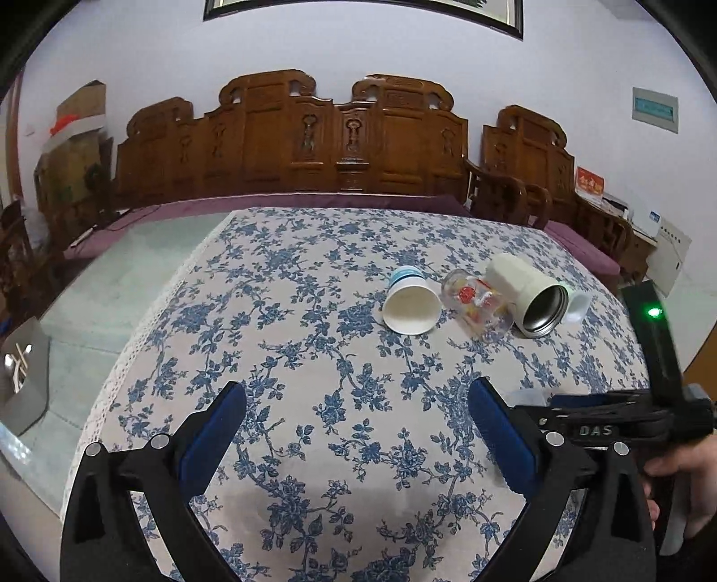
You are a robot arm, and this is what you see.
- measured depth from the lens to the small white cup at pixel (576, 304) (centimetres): 37
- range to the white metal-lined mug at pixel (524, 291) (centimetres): 32
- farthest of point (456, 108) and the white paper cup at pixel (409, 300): point (456, 108)
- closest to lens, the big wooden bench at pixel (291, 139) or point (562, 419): point (562, 419)
